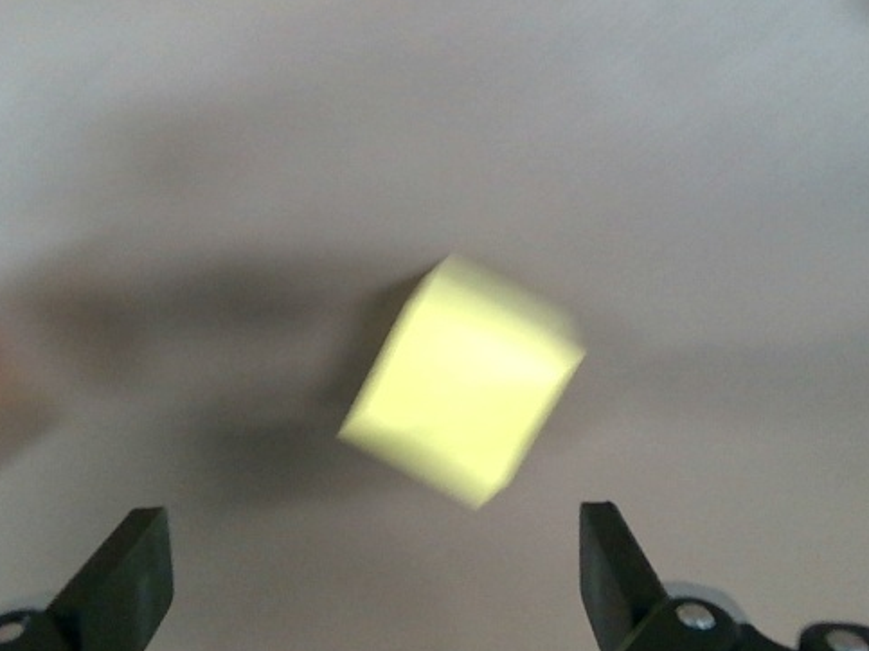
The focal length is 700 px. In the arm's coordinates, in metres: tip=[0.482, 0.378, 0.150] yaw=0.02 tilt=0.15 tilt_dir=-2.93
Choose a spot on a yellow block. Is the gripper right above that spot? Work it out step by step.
Yellow block: pixel (474, 369)
Where the gripper would land: (424, 397)
Offset right in the image ≈ 0.017 m
Offset up in the image ≈ 0.011 m
Image right, in the arm's axes = (cos(yaw), sin(yaw)) = (cos(0.02), sin(0.02)) = (1.000, 0.020)
Image up, in the arm's axes = (-sin(yaw), cos(yaw)) = (-0.020, 1.000)
Move = offset right × image right + offset up × image up = 0.017 × (1.000, 0.020) + 0.011 × (-0.020, 1.000) = (0.017, 0.011) m
Goal = tip + move = (0.482, 0.378) + (0.017, 0.011) = (0.499, 0.389) m
Distance to move = √(0.017² + 0.011²) = 0.02025 m
Lined up (within 0.02 m)? 0.02025 ≥ 0.02, so no
